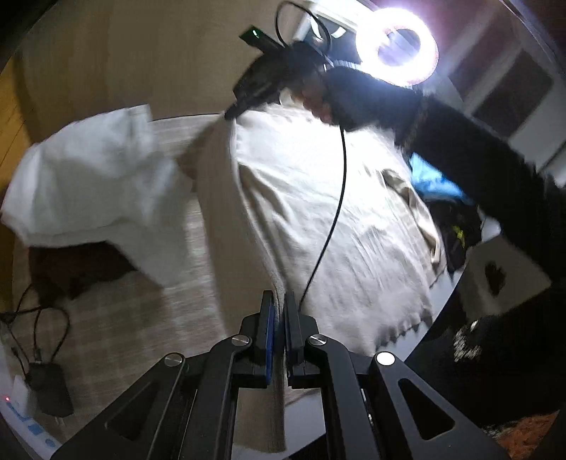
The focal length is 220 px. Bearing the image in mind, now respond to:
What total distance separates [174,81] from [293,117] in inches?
11.15

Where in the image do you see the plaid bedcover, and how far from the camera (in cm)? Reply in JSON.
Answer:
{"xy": [142, 336], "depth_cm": 17.8}

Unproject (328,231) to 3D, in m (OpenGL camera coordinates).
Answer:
(0.071, 0.008, -0.330)

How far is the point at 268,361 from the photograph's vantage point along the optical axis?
2.72 inches

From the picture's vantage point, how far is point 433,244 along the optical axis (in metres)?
0.44

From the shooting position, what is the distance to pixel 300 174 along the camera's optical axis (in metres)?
0.37

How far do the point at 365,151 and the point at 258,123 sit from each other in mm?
287

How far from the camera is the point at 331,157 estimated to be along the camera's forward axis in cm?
43.0

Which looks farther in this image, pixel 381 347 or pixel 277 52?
pixel 381 347

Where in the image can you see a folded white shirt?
[88,170]

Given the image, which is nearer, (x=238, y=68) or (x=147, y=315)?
(x=147, y=315)

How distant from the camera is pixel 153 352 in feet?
0.57

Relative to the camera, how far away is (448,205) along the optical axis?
0.49 m

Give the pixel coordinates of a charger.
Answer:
(50, 393)

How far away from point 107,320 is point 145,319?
4.9cm

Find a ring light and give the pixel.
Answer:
(396, 46)

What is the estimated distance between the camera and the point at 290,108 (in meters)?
0.48

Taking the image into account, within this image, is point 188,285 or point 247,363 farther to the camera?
point 188,285

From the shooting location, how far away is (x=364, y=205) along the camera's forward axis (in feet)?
1.30

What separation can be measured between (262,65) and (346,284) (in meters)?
0.30

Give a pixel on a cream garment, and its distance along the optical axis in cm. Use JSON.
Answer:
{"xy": [318, 212], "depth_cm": 34.1}

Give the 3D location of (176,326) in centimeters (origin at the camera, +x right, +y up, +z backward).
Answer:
(-11.2, -9.6, -19.8)

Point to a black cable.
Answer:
(337, 213)
